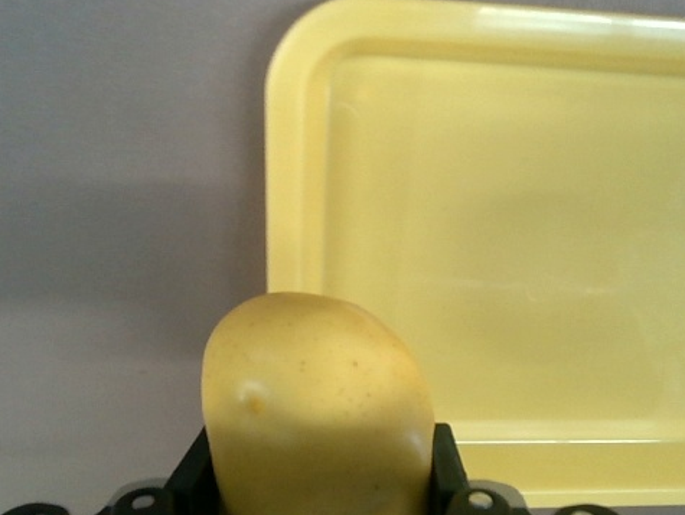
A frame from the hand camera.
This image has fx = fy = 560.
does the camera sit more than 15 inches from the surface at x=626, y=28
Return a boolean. False
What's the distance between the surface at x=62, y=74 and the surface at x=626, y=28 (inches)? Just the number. 8.9
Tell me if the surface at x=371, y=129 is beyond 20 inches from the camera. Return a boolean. False
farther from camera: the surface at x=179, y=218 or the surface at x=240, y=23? surface at x=179, y=218
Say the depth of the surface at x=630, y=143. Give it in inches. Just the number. 9.8
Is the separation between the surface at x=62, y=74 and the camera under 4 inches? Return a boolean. False
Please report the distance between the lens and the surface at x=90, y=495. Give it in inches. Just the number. 13.4
